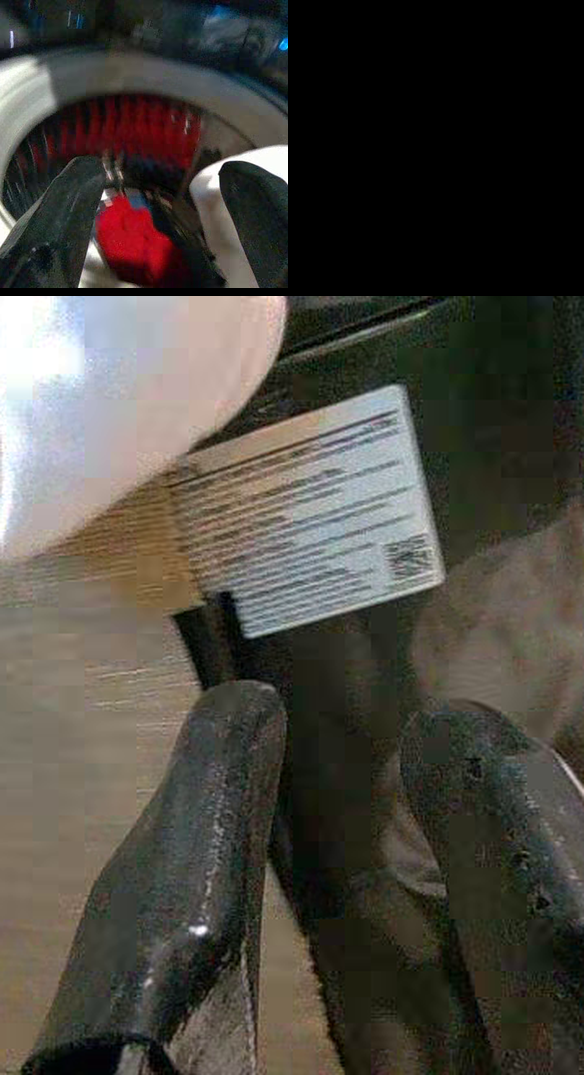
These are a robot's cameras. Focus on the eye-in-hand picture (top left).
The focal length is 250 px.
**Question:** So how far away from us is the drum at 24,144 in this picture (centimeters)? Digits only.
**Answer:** 41.6

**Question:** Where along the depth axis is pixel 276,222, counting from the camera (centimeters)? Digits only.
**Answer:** 6.5

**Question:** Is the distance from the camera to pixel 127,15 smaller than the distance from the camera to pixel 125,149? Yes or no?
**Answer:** Yes.

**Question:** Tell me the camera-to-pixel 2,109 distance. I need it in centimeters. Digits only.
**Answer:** 33.0

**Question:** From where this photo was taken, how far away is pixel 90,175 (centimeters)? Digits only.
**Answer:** 8.3

